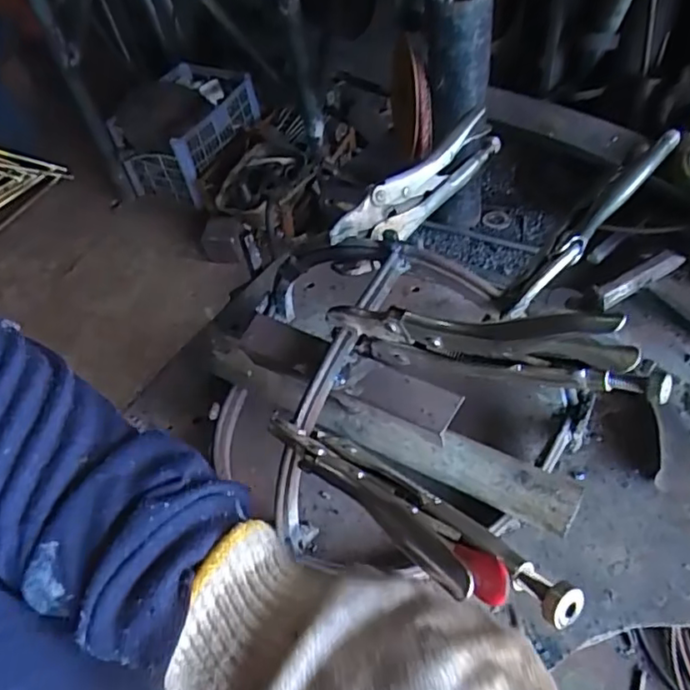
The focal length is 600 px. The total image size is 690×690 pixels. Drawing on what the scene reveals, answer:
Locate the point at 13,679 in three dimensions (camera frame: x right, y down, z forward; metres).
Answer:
(-0.114, 0.115, 0.208)

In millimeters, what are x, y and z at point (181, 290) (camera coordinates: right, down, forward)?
(-519, -173, 1915)

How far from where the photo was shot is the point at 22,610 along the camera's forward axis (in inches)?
9.10

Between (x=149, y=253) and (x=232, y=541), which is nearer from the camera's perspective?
(x=232, y=541)

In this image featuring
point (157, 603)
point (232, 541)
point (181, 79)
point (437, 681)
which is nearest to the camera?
point (437, 681)

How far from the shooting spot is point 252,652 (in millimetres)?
206

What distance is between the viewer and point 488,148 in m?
0.486

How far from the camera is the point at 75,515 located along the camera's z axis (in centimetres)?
22.3

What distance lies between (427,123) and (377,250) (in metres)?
0.195

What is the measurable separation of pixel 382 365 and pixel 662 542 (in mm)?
202

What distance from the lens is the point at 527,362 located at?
29.3 cm

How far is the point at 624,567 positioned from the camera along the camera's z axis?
0.358 m

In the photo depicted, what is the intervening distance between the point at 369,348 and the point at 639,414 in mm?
210

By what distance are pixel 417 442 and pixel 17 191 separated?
224.6 centimetres

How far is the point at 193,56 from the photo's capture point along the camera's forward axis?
2.316m

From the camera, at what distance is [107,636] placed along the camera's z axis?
0.710 ft

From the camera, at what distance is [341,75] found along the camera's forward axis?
1924 millimetres

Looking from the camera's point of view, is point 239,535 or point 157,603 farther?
point 239,535

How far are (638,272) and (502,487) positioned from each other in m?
0.274

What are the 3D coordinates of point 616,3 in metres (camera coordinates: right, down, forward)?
(0.263, -0.331, 0.587)

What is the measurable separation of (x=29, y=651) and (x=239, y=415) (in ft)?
0.864

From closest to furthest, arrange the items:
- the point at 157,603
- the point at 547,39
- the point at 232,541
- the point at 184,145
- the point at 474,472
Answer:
the point at 157,603 < the point at 232,541 < the point at 474,472 < the point at 547,39 < the point at 184,145

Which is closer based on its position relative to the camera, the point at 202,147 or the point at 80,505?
the point at 80,505
